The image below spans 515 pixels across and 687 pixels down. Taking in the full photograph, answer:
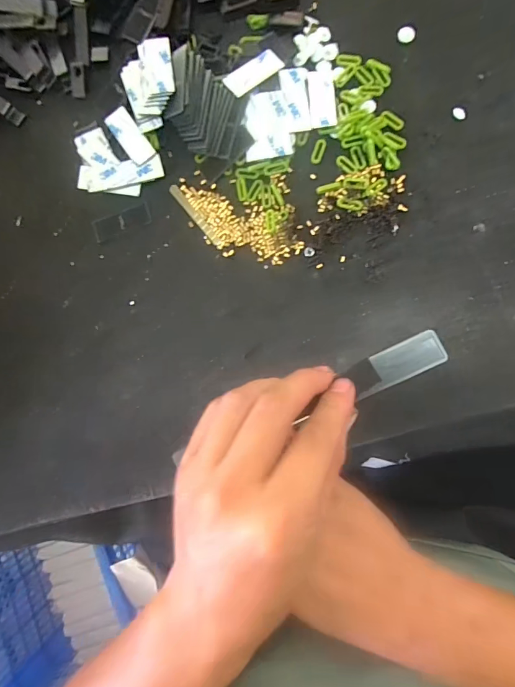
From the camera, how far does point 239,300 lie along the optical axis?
0.981ft

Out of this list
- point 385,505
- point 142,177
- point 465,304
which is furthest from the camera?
point 385,505

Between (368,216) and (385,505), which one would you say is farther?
(385,505)

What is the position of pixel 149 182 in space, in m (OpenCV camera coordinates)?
(-0.091, -0.135, 0.306)

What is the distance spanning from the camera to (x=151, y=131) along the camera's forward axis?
302mm

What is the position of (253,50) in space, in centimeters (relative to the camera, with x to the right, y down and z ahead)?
(-0.3, -23.7, 29.6)

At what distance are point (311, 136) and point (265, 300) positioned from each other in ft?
0.450

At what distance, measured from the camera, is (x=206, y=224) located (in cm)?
30.3

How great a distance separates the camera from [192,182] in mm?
307

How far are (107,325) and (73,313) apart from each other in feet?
0.112

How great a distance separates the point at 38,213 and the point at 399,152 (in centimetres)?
31.0

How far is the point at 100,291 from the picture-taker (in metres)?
0.315

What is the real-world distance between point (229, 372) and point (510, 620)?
0.770 feet

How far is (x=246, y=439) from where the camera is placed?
0.579 ft

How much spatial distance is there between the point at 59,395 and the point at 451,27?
0.439 meters

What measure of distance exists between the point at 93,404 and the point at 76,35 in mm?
320

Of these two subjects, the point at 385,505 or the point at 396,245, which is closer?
the point at 396,245

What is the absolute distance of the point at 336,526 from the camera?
0.230m

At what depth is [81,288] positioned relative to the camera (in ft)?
1.043

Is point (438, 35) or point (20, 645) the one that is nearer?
point (438, 35)

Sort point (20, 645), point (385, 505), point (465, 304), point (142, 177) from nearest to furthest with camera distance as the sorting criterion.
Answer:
point (465, 304)
point (142, 177)
point (385, 505)
point (20, 645)

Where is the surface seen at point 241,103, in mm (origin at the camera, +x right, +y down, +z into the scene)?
(-13, -189, 288)

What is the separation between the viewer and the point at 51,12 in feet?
1.042
